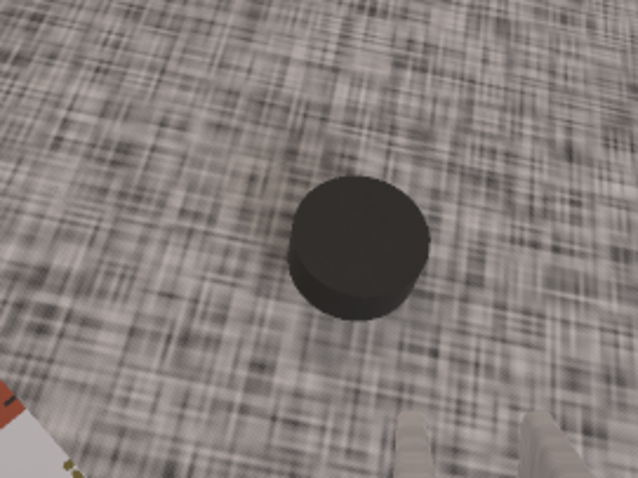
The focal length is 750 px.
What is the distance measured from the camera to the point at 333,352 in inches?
7.66

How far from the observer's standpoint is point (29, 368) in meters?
0.183

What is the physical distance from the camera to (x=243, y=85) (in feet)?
0.769

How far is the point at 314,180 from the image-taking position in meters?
0.220

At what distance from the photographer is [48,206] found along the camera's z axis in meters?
0.206

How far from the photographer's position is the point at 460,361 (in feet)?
0.647

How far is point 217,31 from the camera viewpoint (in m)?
0.244

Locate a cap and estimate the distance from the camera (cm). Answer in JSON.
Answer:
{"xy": [356, 248], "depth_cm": 19.3}
